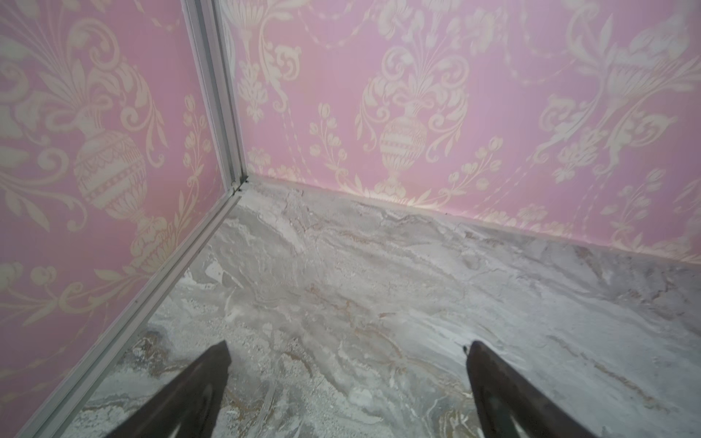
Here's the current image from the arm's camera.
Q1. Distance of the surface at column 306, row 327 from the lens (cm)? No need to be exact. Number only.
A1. 30

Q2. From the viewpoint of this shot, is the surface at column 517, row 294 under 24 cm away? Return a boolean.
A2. false

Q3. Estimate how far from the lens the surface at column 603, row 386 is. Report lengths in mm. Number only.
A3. 288

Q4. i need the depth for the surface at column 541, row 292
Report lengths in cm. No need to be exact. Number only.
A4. 38

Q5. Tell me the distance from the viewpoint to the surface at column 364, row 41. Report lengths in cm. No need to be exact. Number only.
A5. 36

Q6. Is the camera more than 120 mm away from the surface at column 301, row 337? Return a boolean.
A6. true

